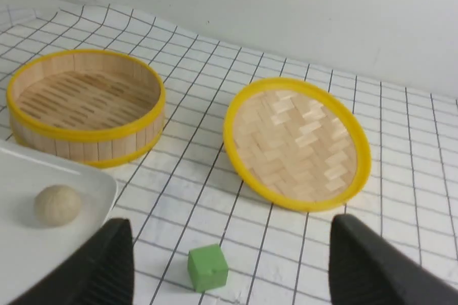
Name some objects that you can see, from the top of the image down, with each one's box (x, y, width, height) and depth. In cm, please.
1. yellow woven basket: [7, 50, 159, 117], 69.6 cm
2. yellow rimmed woven lid: [223, 78, 148, 133], 68.4 cm
3. beige round object: [233, 90, 124, 112], 68.4 cm
4. beige round object: [34, 185, 48, 42], 52.3 cm
5. green block: [188, 244, 40, 48], 48.7 cm

